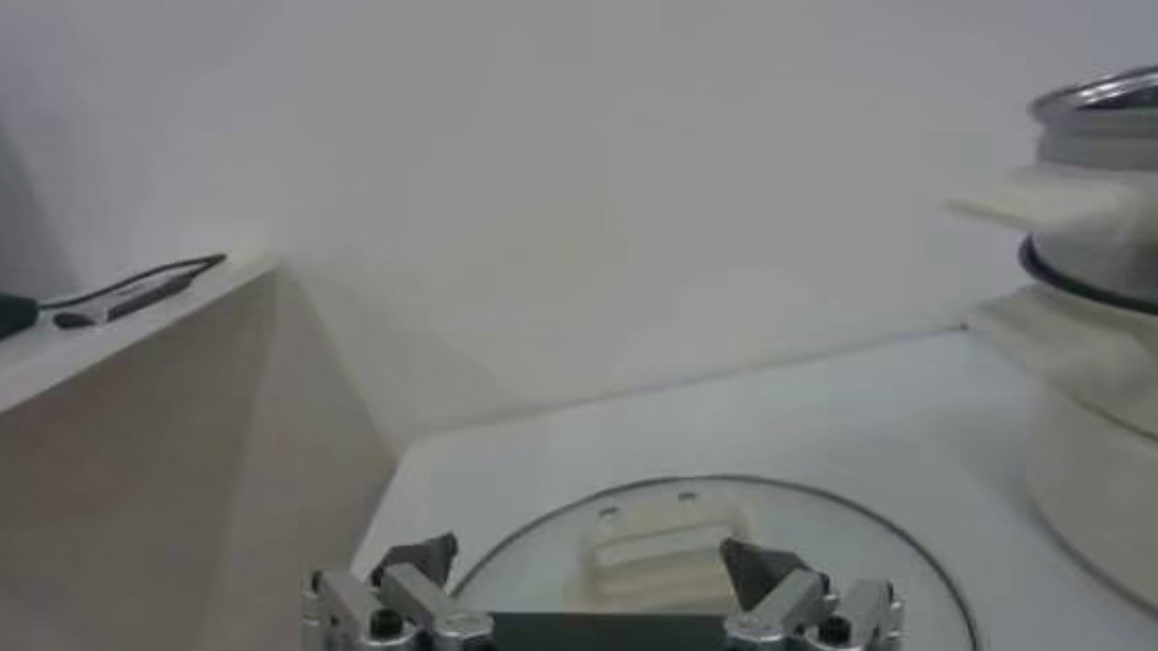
Input: Measure the handle at (1084, 354) for me, longest side.
(A) 3.1 inches
(B) 5.9 inches
Output: A
Input: The handle at (1084, 354) — depth?
(A) 10.7 inches
(B) 15.7 inches
(C) 7.3 inches
(D) 23.1 inches
Output: A
